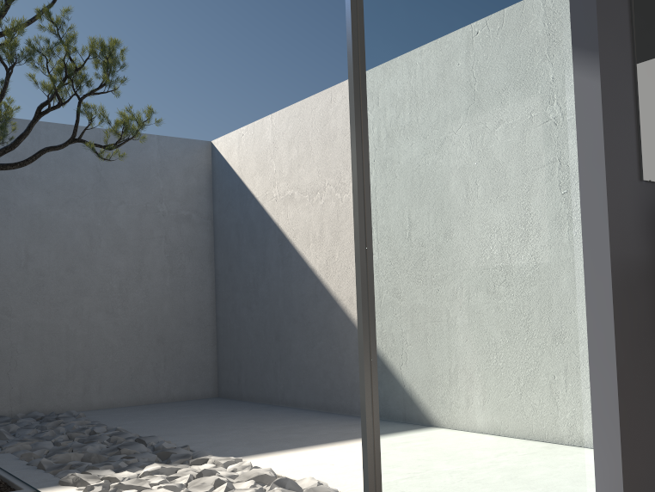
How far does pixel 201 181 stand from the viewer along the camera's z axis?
821cm

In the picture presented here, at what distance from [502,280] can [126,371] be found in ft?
19.6

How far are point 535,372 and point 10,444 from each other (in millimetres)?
4095

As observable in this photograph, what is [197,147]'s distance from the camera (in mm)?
8215

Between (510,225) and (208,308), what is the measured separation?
617 cm

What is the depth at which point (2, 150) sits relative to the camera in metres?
3.64

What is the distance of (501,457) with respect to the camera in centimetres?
214

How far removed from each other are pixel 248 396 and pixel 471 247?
5.71m

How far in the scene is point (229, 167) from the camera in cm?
797

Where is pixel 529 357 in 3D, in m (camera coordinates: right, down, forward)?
(0.60, 0.33, 2.25)

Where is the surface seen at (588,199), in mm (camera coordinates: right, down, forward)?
(831, -149, 2409)

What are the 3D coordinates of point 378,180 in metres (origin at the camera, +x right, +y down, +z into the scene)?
(0.13, -0.17, 1.98)

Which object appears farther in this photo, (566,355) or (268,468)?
(268,468)

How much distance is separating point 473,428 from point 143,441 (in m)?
3.47

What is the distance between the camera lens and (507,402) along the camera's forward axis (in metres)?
2.18

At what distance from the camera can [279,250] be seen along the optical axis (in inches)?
280

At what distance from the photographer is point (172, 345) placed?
7.83 metres

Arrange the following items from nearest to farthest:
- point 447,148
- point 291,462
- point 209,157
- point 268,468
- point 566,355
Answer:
point 447,148
point 566,355
point 268,468
point 291,462
point 209,157

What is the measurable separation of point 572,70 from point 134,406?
606cm

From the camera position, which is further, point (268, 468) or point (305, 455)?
point (305, 455)

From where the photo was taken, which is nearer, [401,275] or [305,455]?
[401,275]

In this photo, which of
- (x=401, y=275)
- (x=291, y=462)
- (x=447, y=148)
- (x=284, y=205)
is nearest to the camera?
(x=401, y=275)

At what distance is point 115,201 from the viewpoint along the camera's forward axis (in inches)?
301
